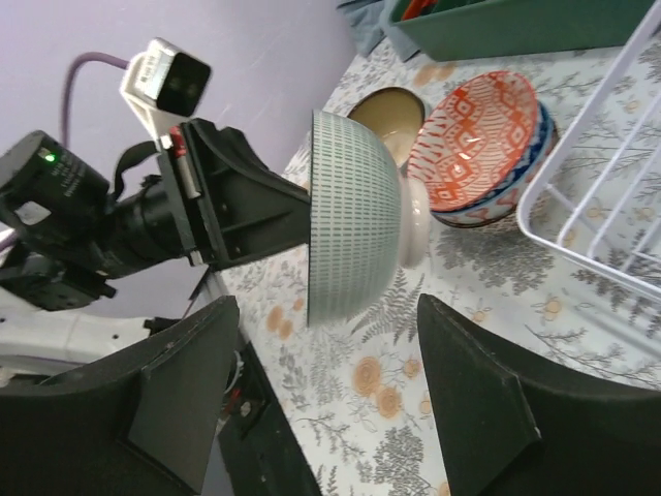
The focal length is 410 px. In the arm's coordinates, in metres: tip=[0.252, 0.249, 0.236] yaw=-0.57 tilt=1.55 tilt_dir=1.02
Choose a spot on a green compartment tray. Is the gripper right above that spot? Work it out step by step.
Green compartment tray: pixel (488, 28)
Spot straight below the gripper: (570, 423)
Error right in the picture ≈ 0.073 m, ignoring height (the point only appears left of the landing spot because of the viewpoint)
Error up in the picture ≈ 0.364 m
Picture right, in the arm's axes = (cos(yaw), sin(yaw)) = (cos(-0.57), sin(-0.57)) = (0.842, -0.540)
Picture up, in the arm's axes = (-sin(yaw), cos(yaw)) = (0.540, 0.842)
Move = error right × picture right + error up × picture up = 0.073 × (0.842, -0.540) + 0.364 × (0.540, 0.842) = (0.258, 0.267) m
Target = tip + move = (0.252, 0.249) + (0.258, 0.267) = (0.510, 0.516) m
Length of the move = √(0.258² + 0.267²) = 0.371 m
Lined up (within 0.02 m)? 0.371 ≥ 0.02, so no
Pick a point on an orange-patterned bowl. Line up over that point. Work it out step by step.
Orange-patterned bowl: pixel (473, 138)
Spot straight below the gripper: (570, 423)
Error right in the picture ≈ 0.023 m, ignoring height (the point only appears left of the landing spot because of the viewpoint)
Error up in the picture ≈ 0.224 m
Picture right, in the arm's axes = (cos(yaw), sin(yaw)) = (cos(-0.57), sin(-0.57)) = (0.842, -0.540)
Picture up, in the arm's axes = (-sin(yaw), cos(yaw)) = (0.540, 0.842)
Move = error right × picture right + error up × picture up = 0.023 × (0.842, -0.540) + 0.224 × (0.540, 0.842) = (0.140, 0.176) m
Target = tip + move = (0.252, 0.249) + (0.140, 0.176) = (0.392, 0.425) m
Length of the move = √(0.140² + 0.176²) = 0.225 m
Lined up before moving (within 0.02 m)? 0.225 ≥ 0.02, so no
